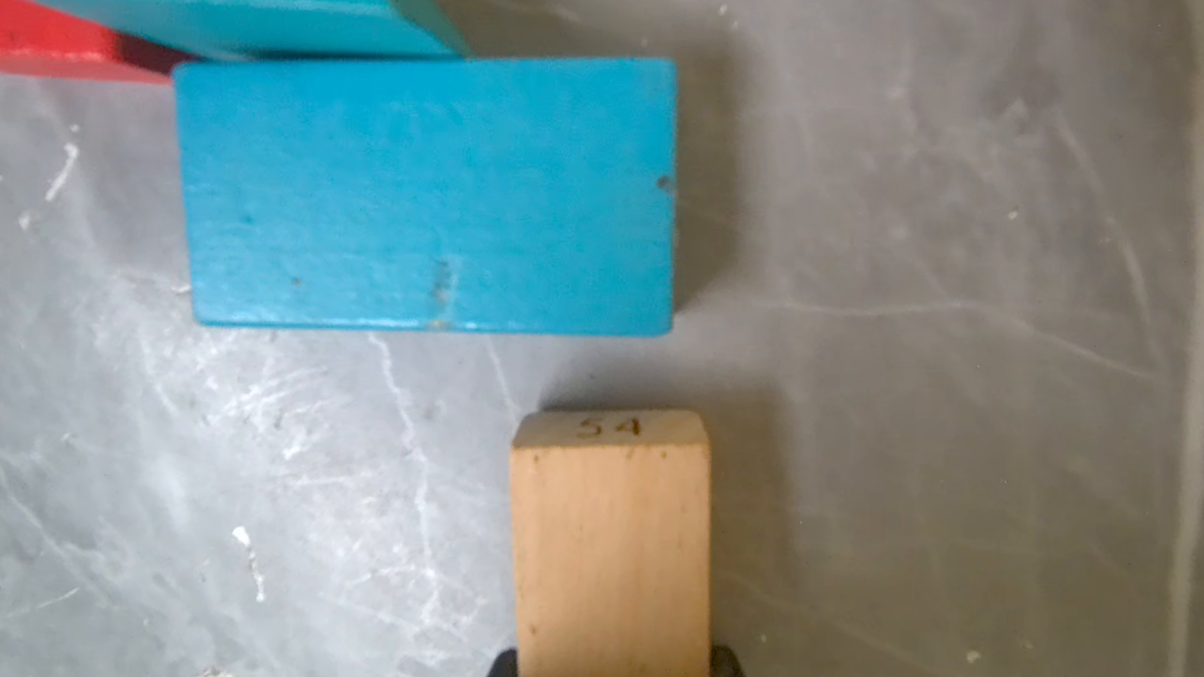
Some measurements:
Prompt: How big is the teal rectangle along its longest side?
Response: Best guess, 5.9 cm.

